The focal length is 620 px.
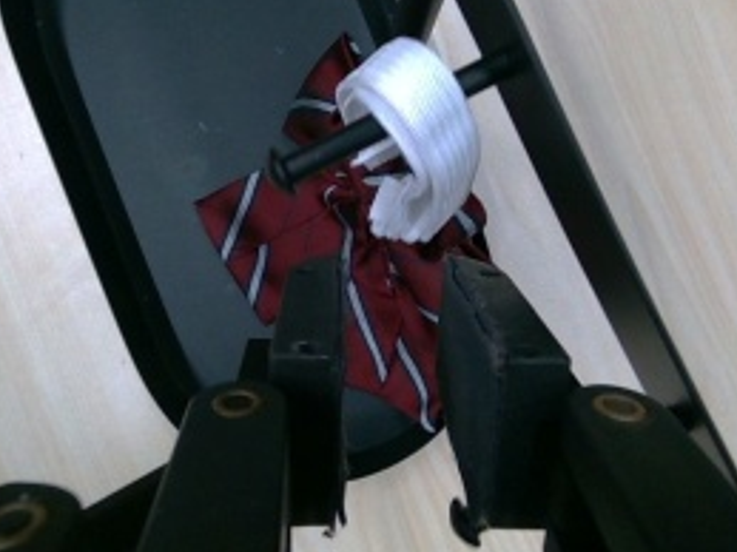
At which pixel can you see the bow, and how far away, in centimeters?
[354,240], 27.3 centimeters

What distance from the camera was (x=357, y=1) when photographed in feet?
0.891

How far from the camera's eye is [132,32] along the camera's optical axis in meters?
0.268

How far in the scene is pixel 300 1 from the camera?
270 mm

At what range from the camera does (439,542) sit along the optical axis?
29.4cm

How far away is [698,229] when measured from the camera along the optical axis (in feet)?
0.951

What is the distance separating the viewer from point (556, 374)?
0.073 m

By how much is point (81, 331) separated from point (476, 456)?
24.6 centimetres

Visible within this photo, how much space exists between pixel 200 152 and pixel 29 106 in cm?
8.2

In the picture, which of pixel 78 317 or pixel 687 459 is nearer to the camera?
pixel 687 459

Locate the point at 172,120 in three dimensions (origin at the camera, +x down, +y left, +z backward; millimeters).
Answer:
(-70, 88, -271)

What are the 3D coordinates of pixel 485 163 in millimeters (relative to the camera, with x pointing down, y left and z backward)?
(-51, -52, -283)

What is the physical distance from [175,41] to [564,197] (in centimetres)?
22.4

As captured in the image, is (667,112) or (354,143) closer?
(354,143)

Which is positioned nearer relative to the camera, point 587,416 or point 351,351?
point 587,416

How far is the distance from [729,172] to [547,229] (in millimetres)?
87

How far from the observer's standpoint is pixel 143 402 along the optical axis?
0.283 metres

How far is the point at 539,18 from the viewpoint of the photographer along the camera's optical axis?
0.280m
